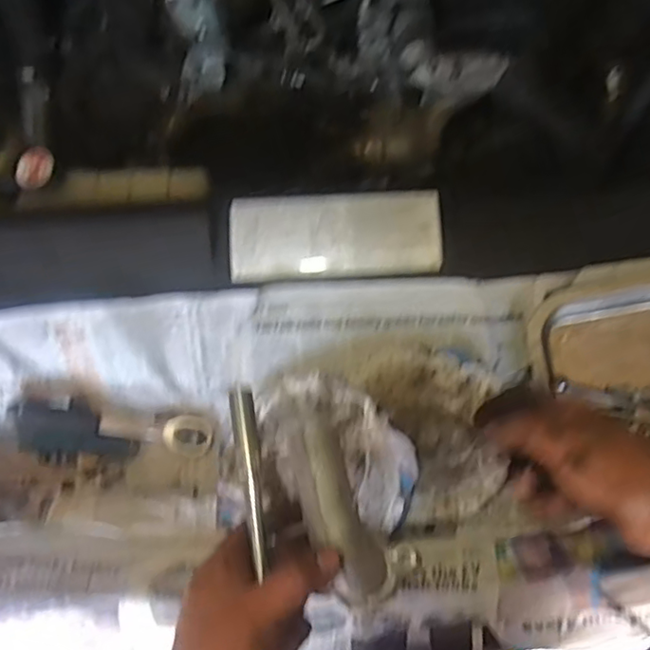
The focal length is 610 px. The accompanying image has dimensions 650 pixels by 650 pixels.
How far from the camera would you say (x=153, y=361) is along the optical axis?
2.067ft

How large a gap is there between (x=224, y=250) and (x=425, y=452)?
0.287 meters

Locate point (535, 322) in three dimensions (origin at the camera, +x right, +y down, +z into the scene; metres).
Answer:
(0.203, -0.001, 0.582)

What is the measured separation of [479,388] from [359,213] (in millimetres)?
214

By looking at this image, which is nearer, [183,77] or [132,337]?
[132,337]

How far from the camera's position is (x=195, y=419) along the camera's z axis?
0.639 m

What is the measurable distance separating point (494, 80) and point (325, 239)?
27.9cm

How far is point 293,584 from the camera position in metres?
0.344

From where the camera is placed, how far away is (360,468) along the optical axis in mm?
545

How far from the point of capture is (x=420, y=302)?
611mm

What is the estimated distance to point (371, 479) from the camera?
542mm

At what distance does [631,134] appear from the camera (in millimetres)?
679

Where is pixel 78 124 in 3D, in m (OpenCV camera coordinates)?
(-0.328, -0.263, 0.852)

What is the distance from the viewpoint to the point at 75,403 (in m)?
0.645

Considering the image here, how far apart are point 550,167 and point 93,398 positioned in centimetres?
56.6

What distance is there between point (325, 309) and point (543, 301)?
0.216 m

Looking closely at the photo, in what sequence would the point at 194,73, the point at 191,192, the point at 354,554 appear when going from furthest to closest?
the point at 194,73 > the point at 191,192 > the point at 354,554

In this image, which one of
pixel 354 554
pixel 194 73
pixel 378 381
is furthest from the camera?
pixel 194 73

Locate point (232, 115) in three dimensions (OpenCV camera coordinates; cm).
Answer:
(-12.1, -27.5, 84.4)

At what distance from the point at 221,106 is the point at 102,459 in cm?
48.1

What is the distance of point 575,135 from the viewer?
0.695m

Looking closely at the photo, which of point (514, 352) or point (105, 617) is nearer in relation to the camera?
point (105, 617)

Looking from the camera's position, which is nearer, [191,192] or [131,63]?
[191,192]
